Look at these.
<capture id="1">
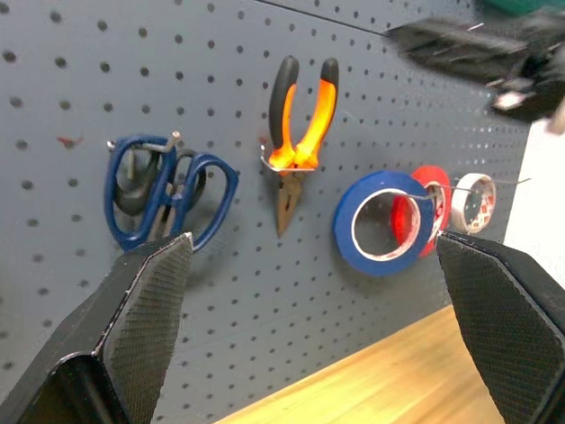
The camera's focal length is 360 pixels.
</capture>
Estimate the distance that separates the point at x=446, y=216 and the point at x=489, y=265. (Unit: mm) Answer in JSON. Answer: {"value_mm": 465}
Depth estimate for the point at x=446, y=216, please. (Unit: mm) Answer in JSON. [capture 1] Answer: {"value_mm": 504}
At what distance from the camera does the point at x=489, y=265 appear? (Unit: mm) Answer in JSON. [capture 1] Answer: {"value_mm": 79}
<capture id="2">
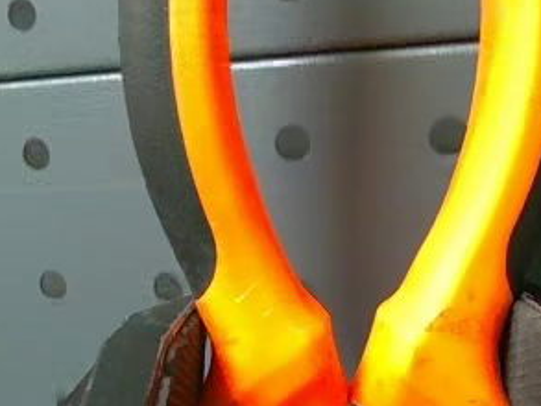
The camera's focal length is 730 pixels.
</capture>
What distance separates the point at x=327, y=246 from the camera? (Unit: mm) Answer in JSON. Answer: {"value_mm": 122}
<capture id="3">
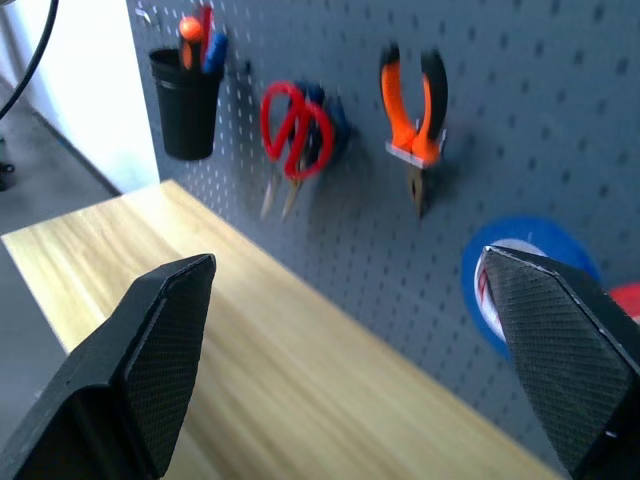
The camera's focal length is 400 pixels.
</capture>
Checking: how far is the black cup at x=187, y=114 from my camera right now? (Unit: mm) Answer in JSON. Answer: {"value_mm": 460}
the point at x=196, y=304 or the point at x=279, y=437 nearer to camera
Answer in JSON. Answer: {"value": "point at x=196, y=304"}
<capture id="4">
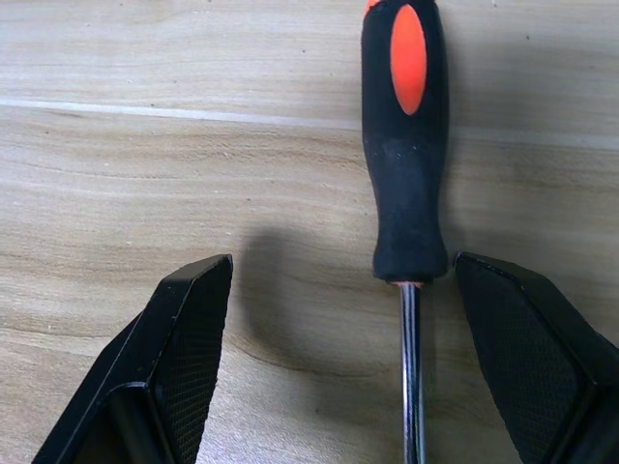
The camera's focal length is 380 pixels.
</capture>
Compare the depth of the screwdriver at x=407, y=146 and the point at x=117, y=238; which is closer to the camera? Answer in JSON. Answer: {"value": "screwdriver at x=407, y=146"}
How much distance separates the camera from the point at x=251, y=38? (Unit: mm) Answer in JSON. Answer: {"value_mm": 144}
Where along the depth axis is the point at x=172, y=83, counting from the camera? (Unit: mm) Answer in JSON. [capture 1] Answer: {"value_mm": 264}
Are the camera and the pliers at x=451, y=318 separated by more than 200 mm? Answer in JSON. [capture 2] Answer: {"value": false}
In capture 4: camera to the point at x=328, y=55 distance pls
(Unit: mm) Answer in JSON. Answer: {"value_mm": 135}
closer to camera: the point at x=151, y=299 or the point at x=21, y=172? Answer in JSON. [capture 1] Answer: {"value": "point at x=151, y=299"}
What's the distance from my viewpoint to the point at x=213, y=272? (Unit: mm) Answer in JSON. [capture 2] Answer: {"value_mm": 84}
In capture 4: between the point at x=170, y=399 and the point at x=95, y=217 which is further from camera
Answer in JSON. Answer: {"value": "point at x=95, y=217"}
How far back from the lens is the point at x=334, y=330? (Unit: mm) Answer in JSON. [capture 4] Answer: {"value_mm": 106}
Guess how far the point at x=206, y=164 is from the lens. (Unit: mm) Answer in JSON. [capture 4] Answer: {"value_mm": 129}
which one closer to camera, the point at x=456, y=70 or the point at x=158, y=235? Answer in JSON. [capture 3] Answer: {"value": "point at x=456, y=70"}
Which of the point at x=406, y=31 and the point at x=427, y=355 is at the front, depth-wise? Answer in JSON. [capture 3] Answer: {"value": "point at x=406, y=31"}
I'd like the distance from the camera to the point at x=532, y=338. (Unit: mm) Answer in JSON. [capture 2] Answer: {"value_mm": 82}
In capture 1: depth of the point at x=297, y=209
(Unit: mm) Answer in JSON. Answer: {"value_mm": 362}
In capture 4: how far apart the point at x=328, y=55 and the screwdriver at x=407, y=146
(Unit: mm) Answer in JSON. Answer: {"value_mm": 55}
